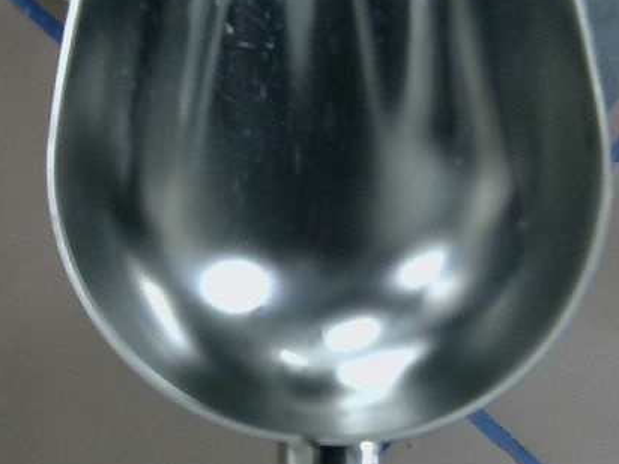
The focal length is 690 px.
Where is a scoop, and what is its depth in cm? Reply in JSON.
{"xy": [328, 152], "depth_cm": 14.7}
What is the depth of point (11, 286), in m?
0.346
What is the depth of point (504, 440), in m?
0.380
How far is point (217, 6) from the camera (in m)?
0.146
